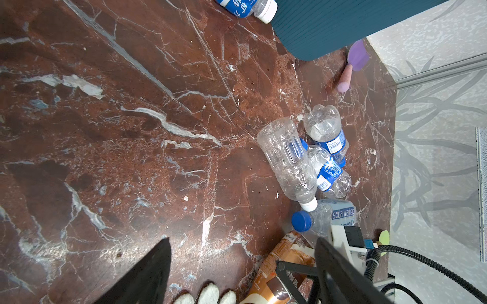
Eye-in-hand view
If a loop walks image rows from top to bottom, which of the blue label at [241, 12] or the blue-labelled bottle at [322, 119] does it hit first?
the blue label
If you removed whichever of the blue label at [241, 12] or the blue-labelled bottle at [322, 119] is further left in the image, which would remain?
the blue-labelled bottle
If the picture were reflected across its vertical centre line, is the blue-labelled bottle at [322, 119] then to the right or left of the blue label at [241, 12]?
left
